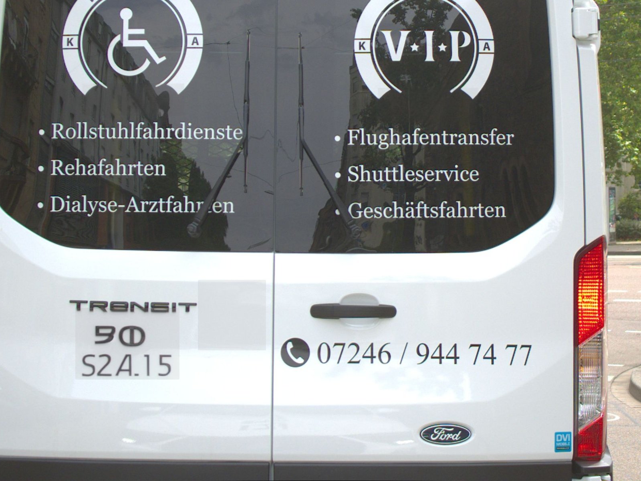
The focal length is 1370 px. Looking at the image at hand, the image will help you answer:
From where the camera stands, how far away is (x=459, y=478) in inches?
147

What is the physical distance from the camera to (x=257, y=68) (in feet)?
12.5

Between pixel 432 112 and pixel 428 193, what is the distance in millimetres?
233

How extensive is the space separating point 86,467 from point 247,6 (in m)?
1.35

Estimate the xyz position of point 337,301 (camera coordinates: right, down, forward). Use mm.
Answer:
(46, 167, 3769)

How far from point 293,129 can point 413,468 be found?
98 cm

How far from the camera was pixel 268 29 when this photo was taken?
3845 mm

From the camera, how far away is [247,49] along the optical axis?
3.84 m

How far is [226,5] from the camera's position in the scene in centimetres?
380

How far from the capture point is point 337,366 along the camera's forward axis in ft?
12.4

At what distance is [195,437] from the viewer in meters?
3.75

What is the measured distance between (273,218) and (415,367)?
22.0 inches

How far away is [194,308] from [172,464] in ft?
1.39

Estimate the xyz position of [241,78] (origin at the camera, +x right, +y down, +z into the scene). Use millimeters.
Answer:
(-216, -441, 3763)

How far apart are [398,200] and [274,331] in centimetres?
51

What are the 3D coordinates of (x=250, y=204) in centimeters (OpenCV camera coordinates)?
(-19, -10, 374)

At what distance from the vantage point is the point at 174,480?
12.3ft

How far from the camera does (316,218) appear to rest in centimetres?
371
